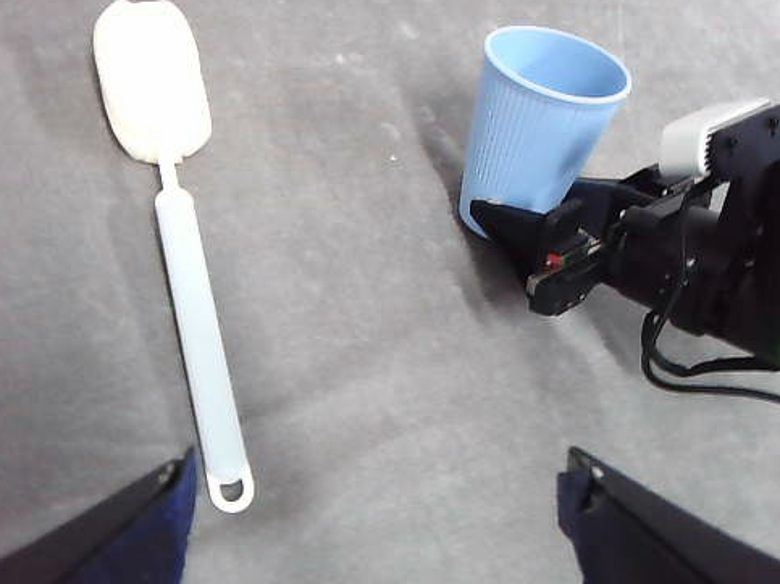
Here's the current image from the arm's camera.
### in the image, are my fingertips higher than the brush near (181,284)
no

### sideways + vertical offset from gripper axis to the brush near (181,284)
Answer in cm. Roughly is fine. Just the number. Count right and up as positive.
-10, -3

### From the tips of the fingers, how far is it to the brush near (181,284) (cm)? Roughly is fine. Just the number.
25

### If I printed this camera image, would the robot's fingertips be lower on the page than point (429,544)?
no

